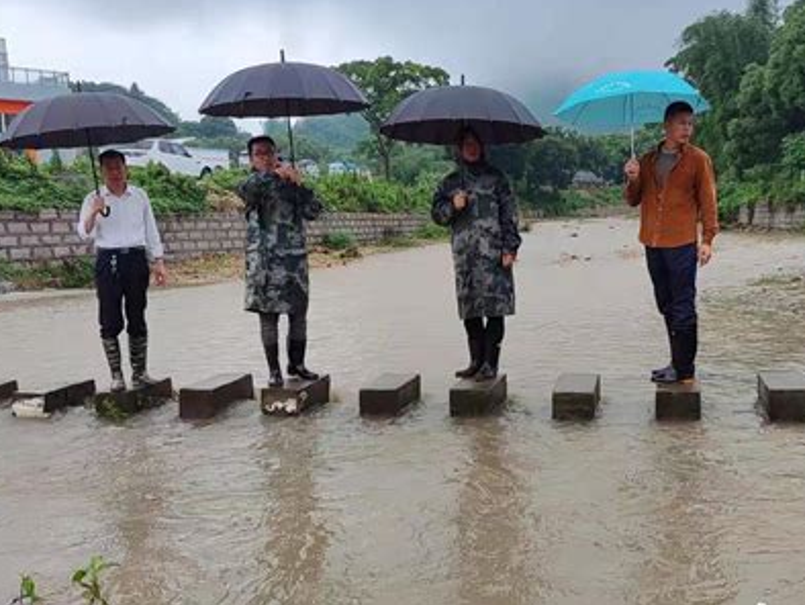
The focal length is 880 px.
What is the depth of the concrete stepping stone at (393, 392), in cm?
596.5
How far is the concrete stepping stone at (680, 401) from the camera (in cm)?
555.1
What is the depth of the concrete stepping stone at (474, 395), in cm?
588.3
